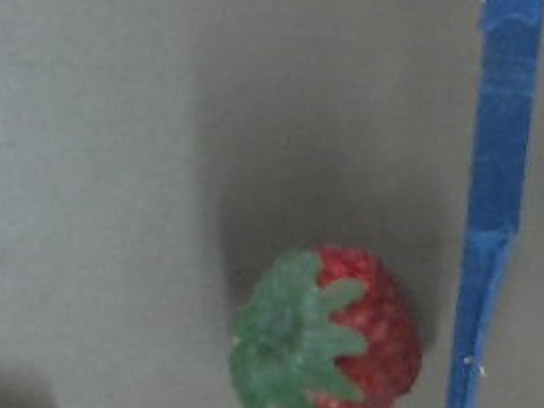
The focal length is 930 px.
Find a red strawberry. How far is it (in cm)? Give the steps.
Position in the image: (323, 361)
Edge pixels: (235, 343), (419, 343)
Apparent span = 419 - 235 = 184 px
Real span ≈ 3.1 cm
Depth = focal length · real span / apparent span = 930 · 3.1 / 184 = 15.7 cm
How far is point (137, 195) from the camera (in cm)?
16.8
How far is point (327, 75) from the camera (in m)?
0.163
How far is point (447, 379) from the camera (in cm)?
18.1
